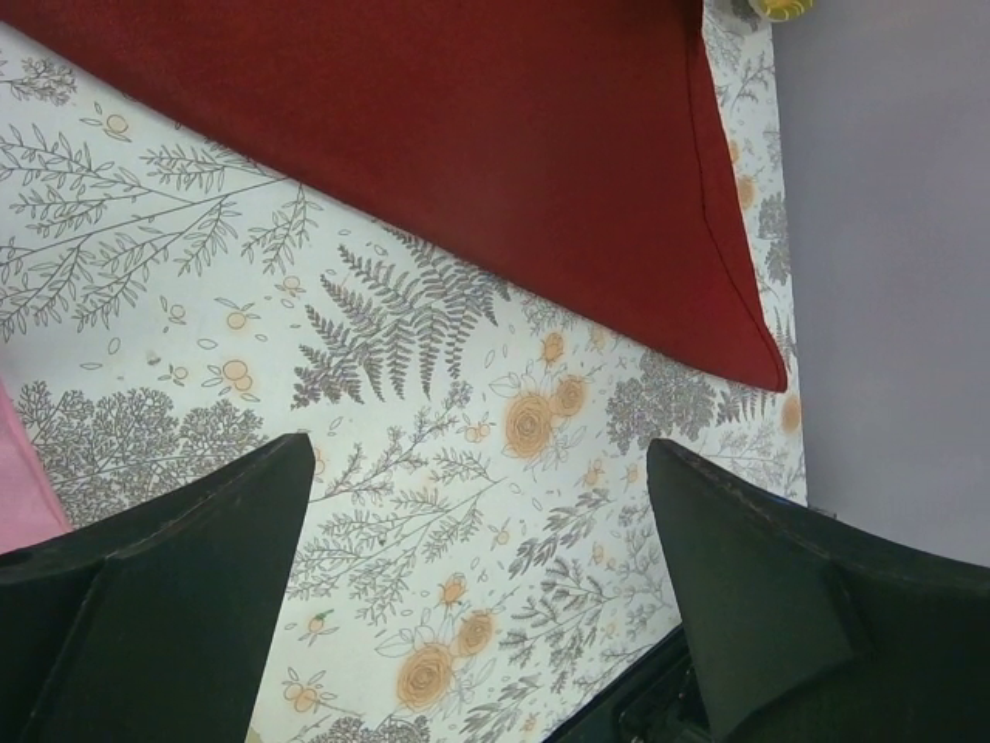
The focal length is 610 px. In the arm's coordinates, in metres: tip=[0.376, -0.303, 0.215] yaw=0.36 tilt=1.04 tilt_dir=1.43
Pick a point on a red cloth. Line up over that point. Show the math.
Red cloth: pixel (542, 138)
Going straight down, the gripper lands at: (237, 406)
Offset right in the picture ~ 0.190 m
Offset up in the picture ~ 0.170 m
Picture right, in the arm's axes = (cos(yaw), sin(yaw)) = (cos(0.36), sin(0.36)) = (0.936, 0.352)
Picture up, in the arm's axes = (-sin(yaw), cos(yaw)) = (-0.352, 0.936)
Move = offset right * picture right + offset up * picture up = 0.190 * (0.936, 0.352) + 0.170 * (-0.352, 0.936) = (0.118, 0.226) m
Target = tip + move = (0.376, -0.303) + (0.118, 0.226) = (0.494, -0.077) m
Distance to move = sqrt(0.118**2 + 0.226**2) = 0.255 m
Lined up before moving (within 0.02 m)? 0.255 >= 0.02, so no
